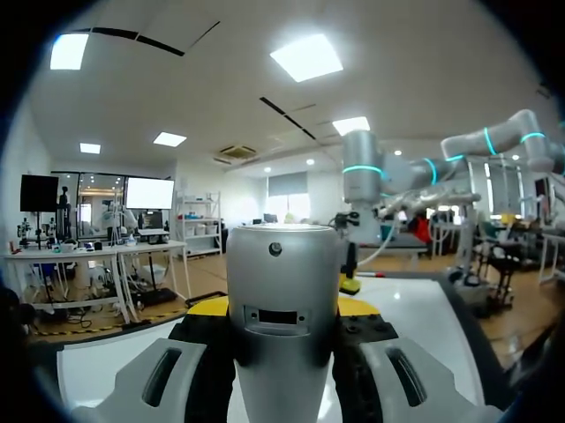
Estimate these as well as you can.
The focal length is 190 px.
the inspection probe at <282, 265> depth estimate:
0.07 meters
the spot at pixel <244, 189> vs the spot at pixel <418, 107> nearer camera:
the spot at pixel <418, 107>
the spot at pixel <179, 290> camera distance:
2.20 meters
